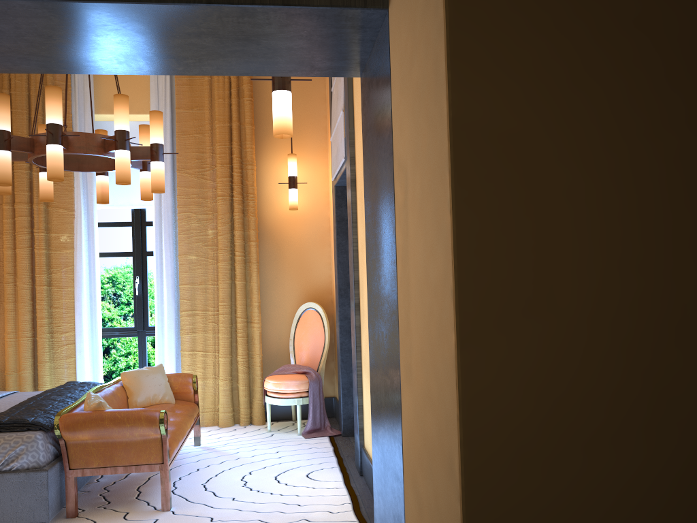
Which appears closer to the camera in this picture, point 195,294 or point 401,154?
point 401,154

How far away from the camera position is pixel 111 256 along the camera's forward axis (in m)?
5.99

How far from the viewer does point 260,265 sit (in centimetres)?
592

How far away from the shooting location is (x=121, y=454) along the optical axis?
11.5 ft

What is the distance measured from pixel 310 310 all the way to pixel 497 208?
464 centimetres

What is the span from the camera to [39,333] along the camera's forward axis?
5450mm

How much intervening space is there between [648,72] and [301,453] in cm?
397

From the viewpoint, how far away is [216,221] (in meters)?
5.74

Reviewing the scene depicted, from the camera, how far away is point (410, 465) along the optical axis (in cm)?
166

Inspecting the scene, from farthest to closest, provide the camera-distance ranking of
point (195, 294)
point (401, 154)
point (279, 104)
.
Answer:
1. point (195, 294)
2. point (279, 104)
3. point (401, 154)

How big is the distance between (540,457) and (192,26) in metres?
1.55

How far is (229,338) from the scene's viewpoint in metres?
5.66

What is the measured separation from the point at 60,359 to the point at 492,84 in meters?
5.35

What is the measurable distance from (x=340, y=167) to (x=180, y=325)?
2.25 m

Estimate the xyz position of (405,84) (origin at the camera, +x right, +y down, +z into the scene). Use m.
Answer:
(0.15, -0.50, 1.59)

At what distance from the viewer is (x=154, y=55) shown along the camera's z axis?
2062 mm

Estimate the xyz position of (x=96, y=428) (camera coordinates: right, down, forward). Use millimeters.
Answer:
(-1439, 884, 3453)

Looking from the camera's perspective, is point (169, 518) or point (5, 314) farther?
point (5, 314)

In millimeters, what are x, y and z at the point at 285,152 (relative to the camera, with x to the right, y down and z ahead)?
(-623, -1207, 5973)

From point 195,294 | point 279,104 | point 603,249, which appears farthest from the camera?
point 195,294

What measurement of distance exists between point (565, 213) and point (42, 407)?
11.7 ft

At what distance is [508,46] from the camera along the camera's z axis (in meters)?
1.23

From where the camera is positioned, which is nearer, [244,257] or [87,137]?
[87,137]
